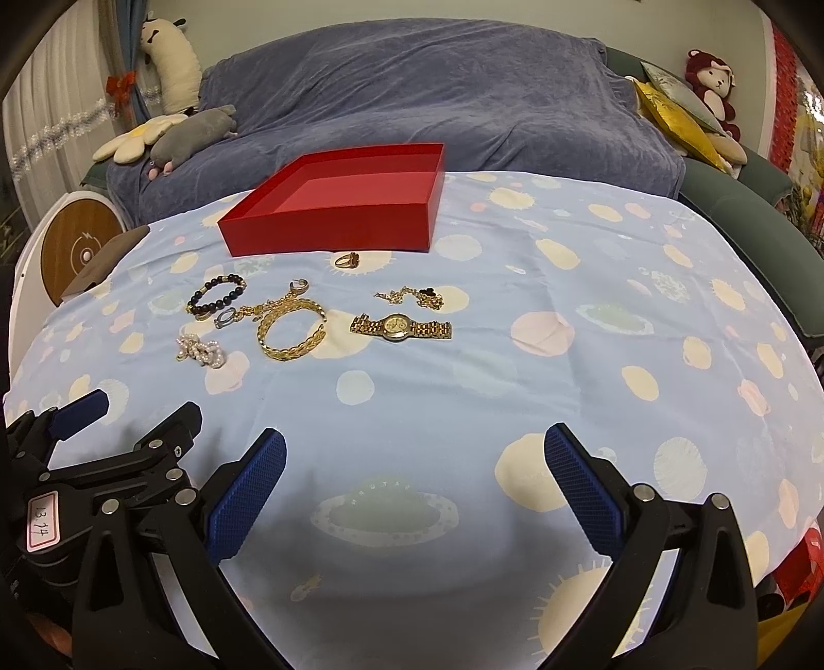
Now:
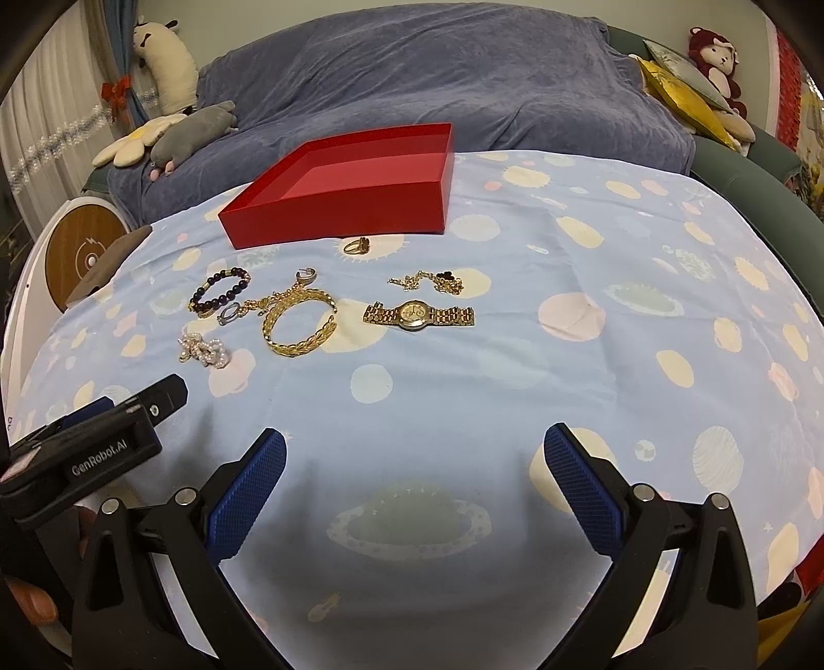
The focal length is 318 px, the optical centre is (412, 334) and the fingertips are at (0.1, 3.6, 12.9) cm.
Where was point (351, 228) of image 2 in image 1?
[342, 242]
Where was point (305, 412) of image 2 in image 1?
[295, 411]
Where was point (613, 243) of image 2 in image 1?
[589, 265]
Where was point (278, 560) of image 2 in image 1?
[264, 544]
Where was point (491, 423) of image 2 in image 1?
[461, 427]
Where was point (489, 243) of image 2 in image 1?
[470, 262]
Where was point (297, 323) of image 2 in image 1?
[289, 330]
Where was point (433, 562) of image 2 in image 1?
[405, 549]
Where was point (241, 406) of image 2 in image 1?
[235, 403]
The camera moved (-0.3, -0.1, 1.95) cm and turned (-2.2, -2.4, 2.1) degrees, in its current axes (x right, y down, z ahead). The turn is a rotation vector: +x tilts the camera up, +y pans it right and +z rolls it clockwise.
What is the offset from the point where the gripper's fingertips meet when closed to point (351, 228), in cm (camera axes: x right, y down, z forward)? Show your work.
Match in image 1: (342, 242)
Lens distortion: small
Corrected for the turn = (342, 242) rotated by (2.2, 2.4, -2.1) degrees = (352, 232)
Disparity in y = 232 - 228 = 4 px, too small to triangulate
Depth ≈ 27.8 cm
Right of the camera ≈ -5.6 cm
Down from the camera ≈ -9.8 cm
Offset = (right, down, depth) - fingertips = (-5.6, -9.8, 27.8) - (0.1, 3.6, 12.9) = (-5.7, -13.4, 14.9) cm
Between the fingers? no
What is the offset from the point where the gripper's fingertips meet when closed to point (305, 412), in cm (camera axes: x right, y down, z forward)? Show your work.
Match in image 1: (295, 411)
Lens distortion: too large to triangulate
Depth ≈ 17.0 cm
Right of the camera ≈ -6.1 cm
Down from the camera ≈ 4.4 cm
Offset = (right, down, depth) - fingertips = (-6.1, 4.4, 17.0) - (0.1, 3.6, 12.9) = (-6.2, 0.8, 4.1) cm
Between the fingers? no
